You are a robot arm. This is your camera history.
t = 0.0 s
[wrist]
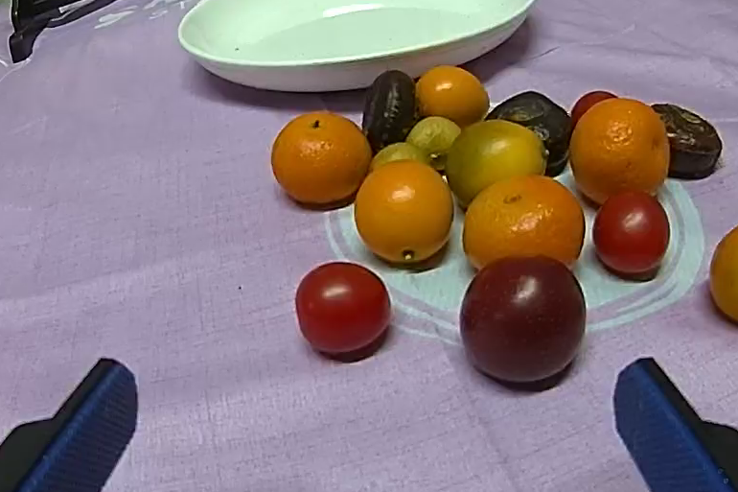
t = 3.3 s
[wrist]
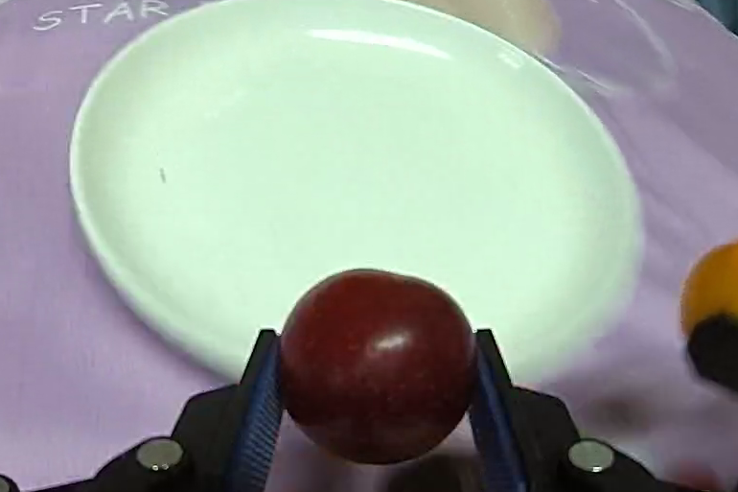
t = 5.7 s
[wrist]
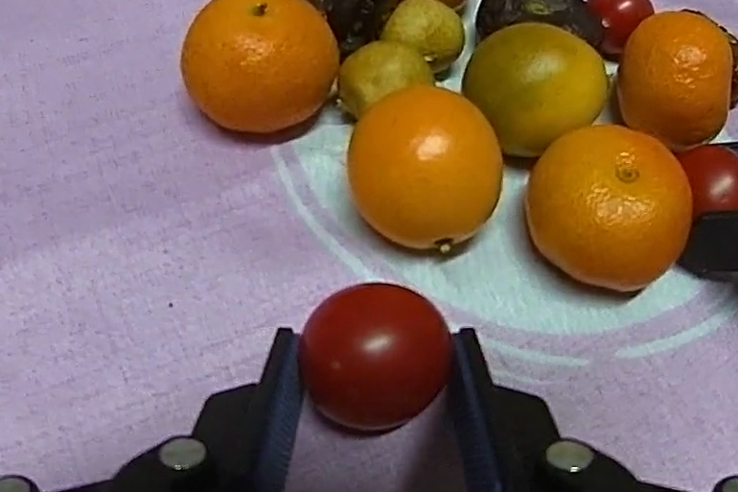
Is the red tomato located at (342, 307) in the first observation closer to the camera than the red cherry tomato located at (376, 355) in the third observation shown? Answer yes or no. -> no
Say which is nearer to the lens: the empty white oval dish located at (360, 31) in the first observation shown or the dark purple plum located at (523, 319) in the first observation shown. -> the dark purple plum
